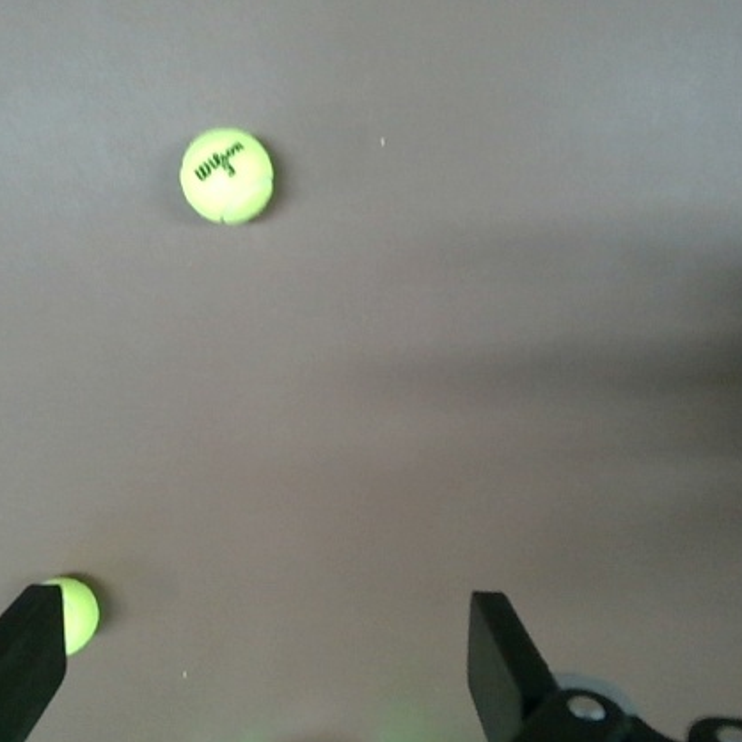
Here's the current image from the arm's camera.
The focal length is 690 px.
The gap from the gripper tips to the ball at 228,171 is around 385 millimetres.
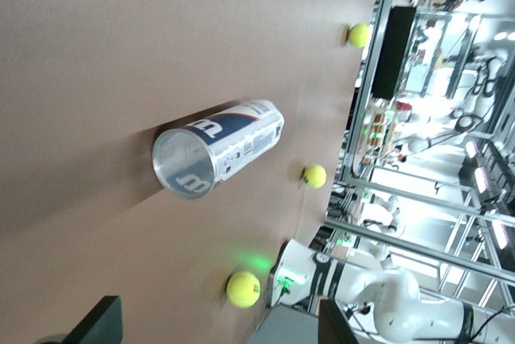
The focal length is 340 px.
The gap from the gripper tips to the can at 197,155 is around 194 millimetres.
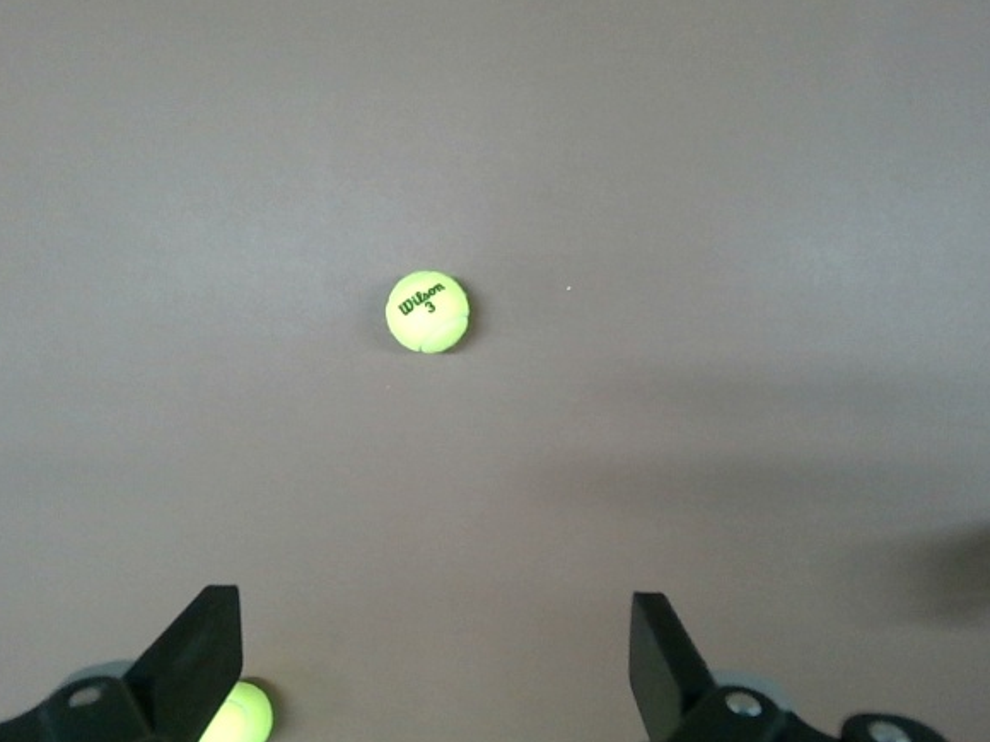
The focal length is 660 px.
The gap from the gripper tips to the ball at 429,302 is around 385 millimetres.
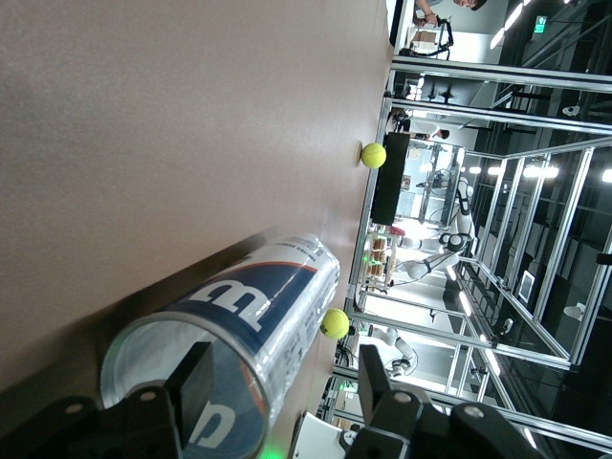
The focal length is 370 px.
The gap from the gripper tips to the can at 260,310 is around 30 millimetres.
